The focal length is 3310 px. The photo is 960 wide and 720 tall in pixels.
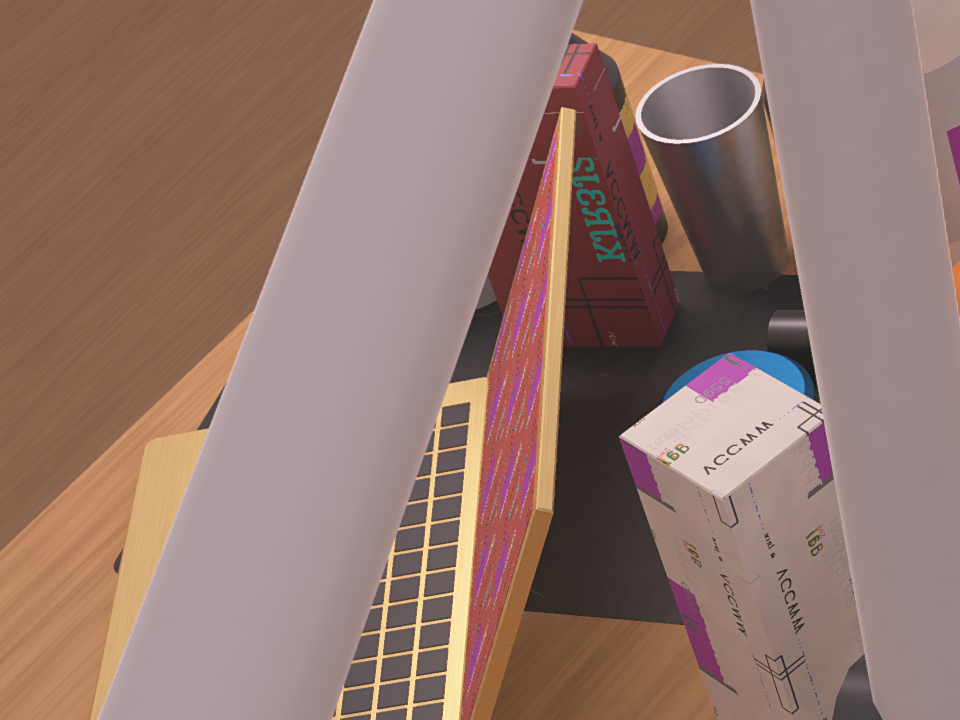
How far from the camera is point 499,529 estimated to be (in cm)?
160.7

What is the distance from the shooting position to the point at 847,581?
1481 millimetres

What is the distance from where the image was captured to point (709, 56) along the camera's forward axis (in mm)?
3286

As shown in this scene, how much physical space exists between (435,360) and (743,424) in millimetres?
538

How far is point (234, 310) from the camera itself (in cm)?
318.9

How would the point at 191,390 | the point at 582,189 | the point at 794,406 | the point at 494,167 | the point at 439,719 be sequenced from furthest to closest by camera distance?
the point at 191,390 → the point at 582,189 → the point at 439,719 → the point at 794,406 → the point at 494,167

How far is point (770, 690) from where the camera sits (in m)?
1.497

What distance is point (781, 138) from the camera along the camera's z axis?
4.091ft

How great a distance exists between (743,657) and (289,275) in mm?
621

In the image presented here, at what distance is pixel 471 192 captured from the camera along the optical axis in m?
0.939

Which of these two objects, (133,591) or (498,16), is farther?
(133,591)

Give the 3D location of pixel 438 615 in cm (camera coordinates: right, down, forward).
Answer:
(-2.1, 13.1, 169.0)

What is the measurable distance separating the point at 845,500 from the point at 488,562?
0.341 meters

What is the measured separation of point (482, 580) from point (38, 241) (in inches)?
71.25

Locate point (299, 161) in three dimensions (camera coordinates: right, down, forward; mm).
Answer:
(-183, -201, 3352)

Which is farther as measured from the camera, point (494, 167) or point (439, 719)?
point (439, 719)

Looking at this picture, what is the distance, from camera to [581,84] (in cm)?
172.2
